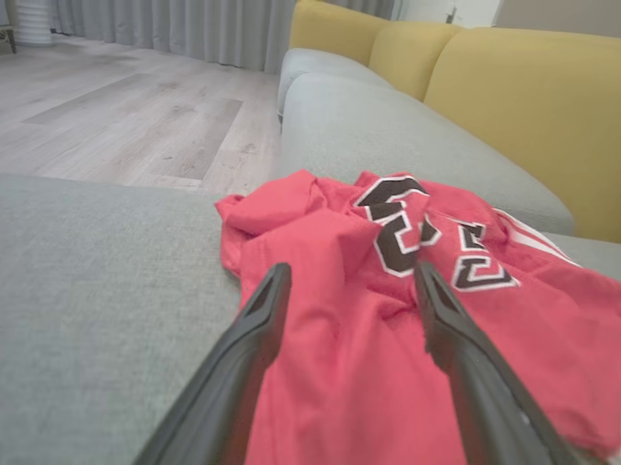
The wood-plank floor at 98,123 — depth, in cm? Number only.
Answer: 143.1
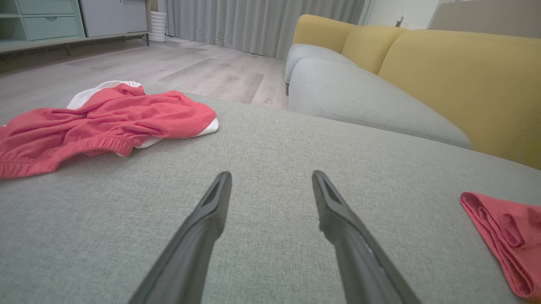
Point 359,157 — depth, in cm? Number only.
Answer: 29.7
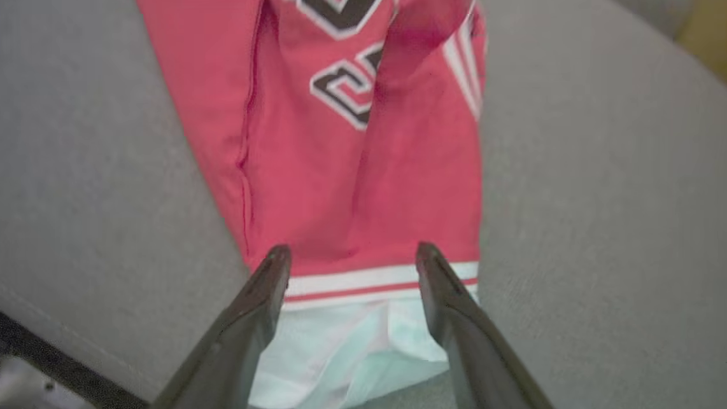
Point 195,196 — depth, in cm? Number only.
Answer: 17.7
